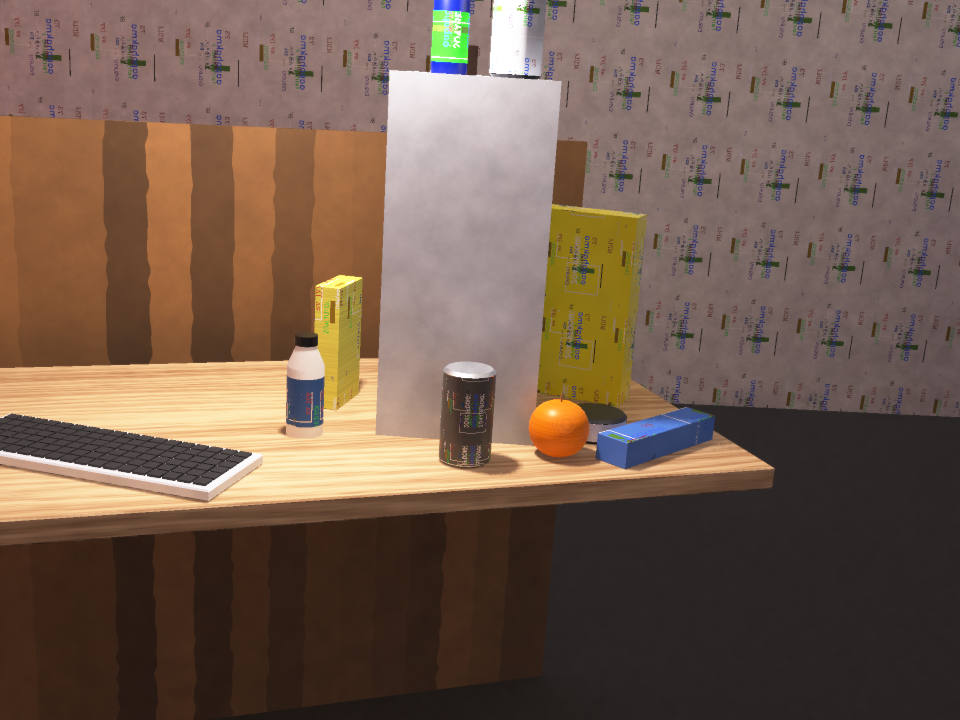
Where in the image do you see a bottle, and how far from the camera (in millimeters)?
(305, 388), 1391 millimeters

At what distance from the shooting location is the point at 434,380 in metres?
1.418

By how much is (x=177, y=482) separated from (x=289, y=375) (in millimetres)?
244

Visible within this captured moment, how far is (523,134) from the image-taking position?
1.334 meters

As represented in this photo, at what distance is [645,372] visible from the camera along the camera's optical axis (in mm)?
4177

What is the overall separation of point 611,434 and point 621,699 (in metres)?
0.980

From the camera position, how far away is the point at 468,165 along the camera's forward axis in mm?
1345

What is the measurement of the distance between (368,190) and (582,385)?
0.520 meters

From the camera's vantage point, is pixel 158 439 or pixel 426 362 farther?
pixel 426 362

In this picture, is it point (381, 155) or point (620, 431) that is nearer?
point (620, 431)

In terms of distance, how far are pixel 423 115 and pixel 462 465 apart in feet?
1.428

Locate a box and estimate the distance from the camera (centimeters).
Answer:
(654, 437), 140.2 centimeters

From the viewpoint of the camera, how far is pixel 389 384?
142.1 cm

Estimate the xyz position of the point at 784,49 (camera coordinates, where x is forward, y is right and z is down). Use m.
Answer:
(3.882, 1.097, -1.118)

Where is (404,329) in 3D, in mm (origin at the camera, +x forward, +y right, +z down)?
(1401, -98, -40)

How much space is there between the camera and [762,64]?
12.771ft

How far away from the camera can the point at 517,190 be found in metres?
1.351

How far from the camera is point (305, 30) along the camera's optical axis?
12.481 ft

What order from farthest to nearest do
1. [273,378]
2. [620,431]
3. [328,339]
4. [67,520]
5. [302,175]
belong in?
[302,175] → [273,378] → [328,339] → [620,431] → [67,520]
